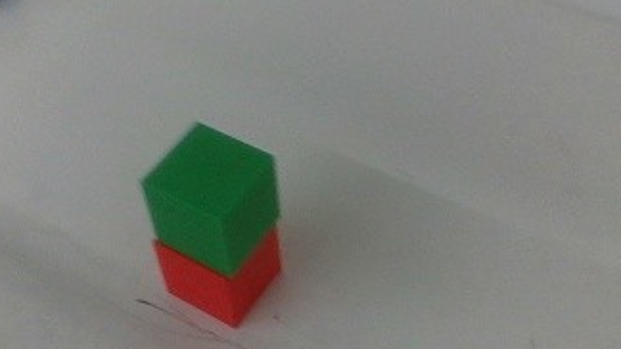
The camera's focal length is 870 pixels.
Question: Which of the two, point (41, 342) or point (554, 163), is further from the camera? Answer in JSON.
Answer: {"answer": "point (554, 163)"}

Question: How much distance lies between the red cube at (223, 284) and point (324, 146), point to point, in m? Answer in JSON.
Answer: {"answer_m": 0.160}

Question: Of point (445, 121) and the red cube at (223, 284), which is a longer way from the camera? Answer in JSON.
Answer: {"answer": "point (445, 121)"}

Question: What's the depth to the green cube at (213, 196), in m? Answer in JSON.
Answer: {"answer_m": 0.403}

